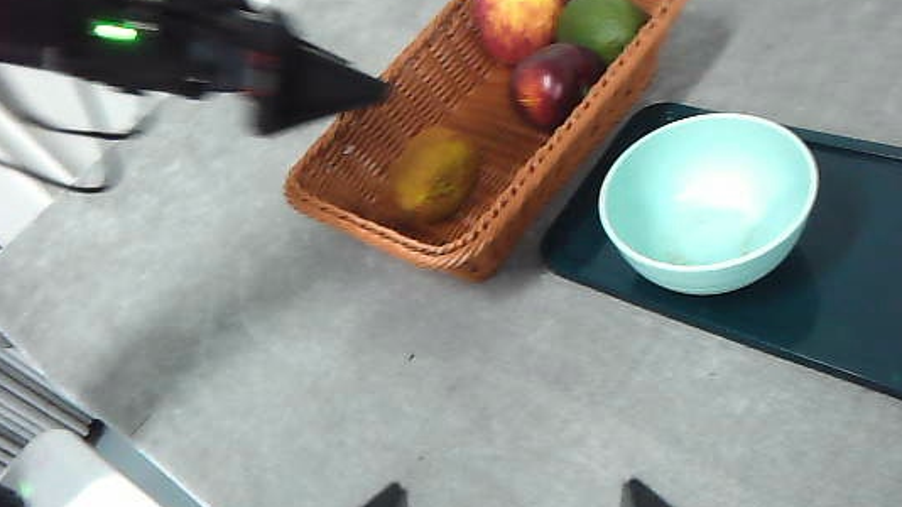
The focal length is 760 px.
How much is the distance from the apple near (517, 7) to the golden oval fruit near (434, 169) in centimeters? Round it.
15 cm
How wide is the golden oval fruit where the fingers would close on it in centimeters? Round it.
7 cm
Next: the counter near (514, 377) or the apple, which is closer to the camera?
The counter
